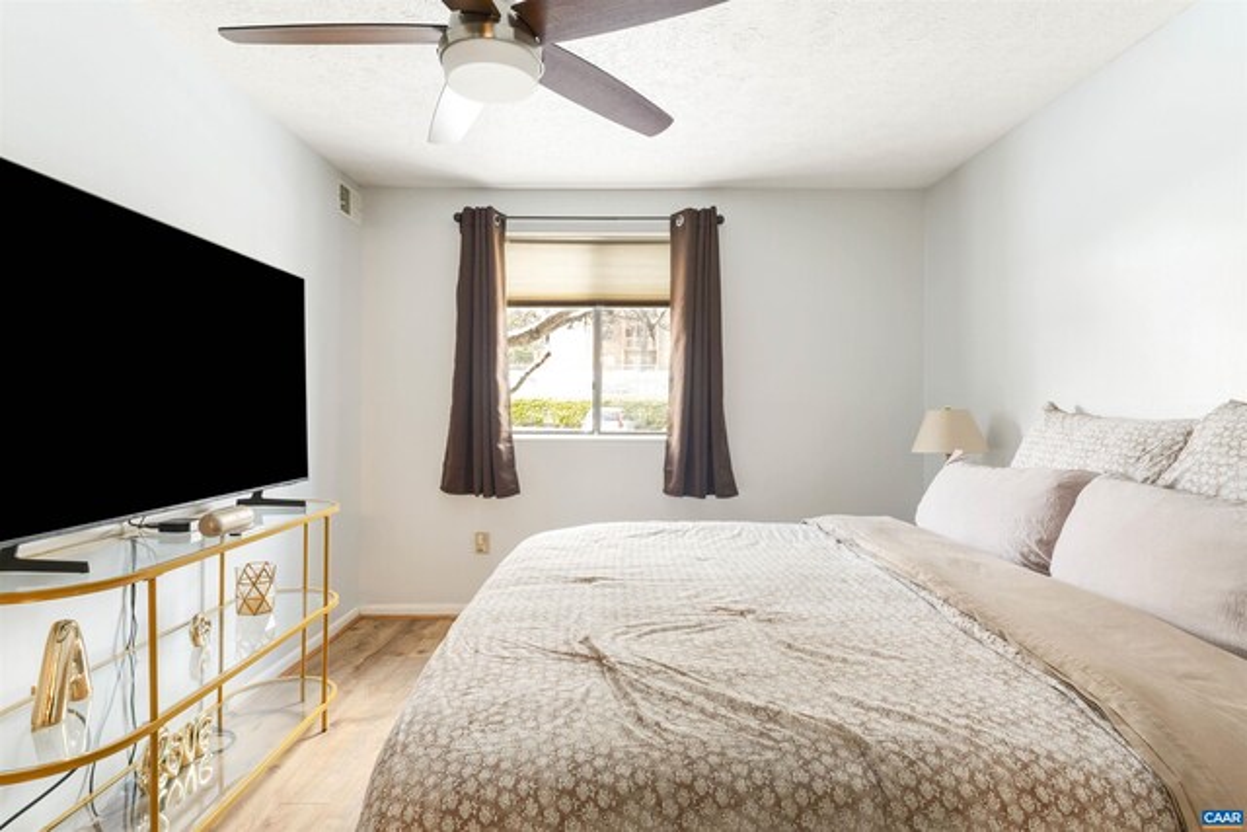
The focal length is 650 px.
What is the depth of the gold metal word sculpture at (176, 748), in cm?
189.6
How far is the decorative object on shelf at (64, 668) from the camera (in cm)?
144.6
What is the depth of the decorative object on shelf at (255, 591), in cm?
227.5
